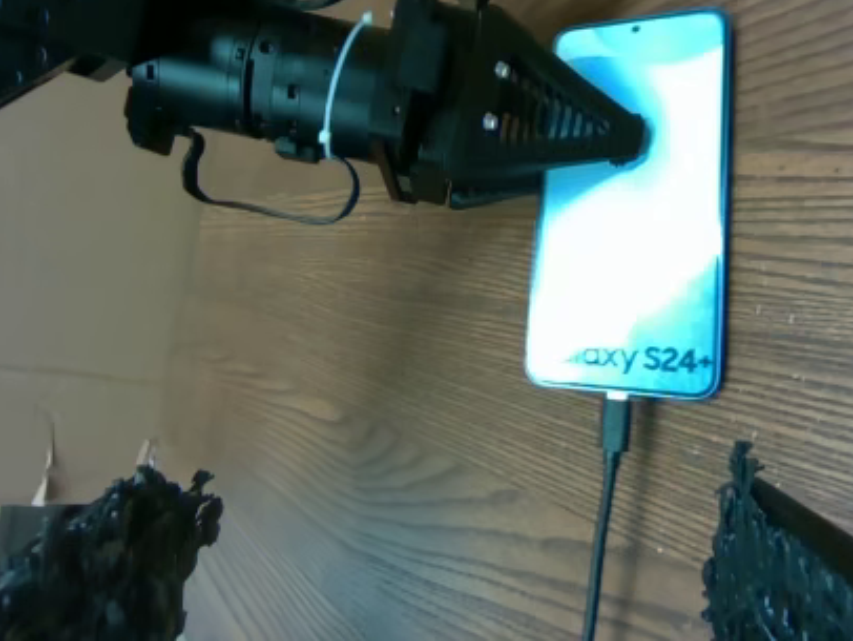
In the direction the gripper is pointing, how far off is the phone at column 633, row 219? approx. 19.7 cm
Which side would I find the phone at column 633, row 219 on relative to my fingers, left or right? right
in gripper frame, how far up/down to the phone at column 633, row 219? 3.3 cm down
